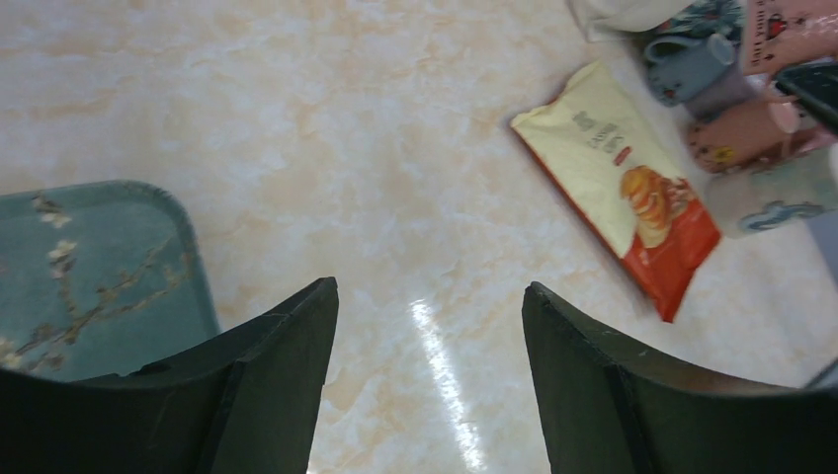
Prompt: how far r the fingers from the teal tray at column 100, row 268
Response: 27.4cm in a straight line.

